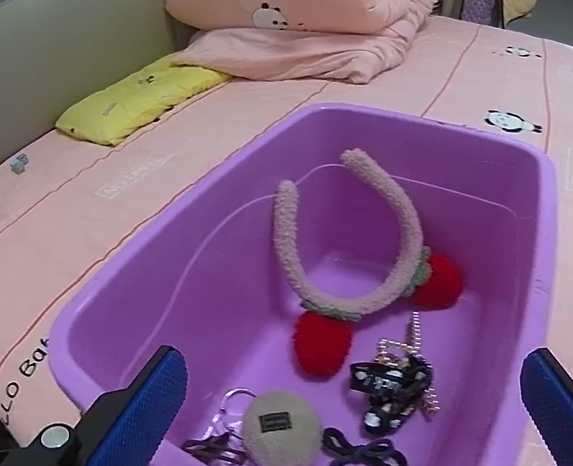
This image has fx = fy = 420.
Can you measure the purple plastic bin at pixel column 542, row 214 to the yellow pillow at pixel column 137, row 105?
862 mm.

Do you think the purple plastic bin at pixel column 542, row 214 or the yellow pillow at pixel column 137, row 105 is closer to the camera?
The purple plastic bin.

How far back from the lens is the spot at column 544, row 422?
85 mm.

How far away from the viewer does the spot at column 106, row 144 sit?
817 mm.

The spot at column 379, row 31 or the spot at column 563, row 17: which one is nearer the camera?
The spot at column 379, row 31.

The spot at column 334, row 71 to the spot at column 544, row 422, how far?
963 mm.

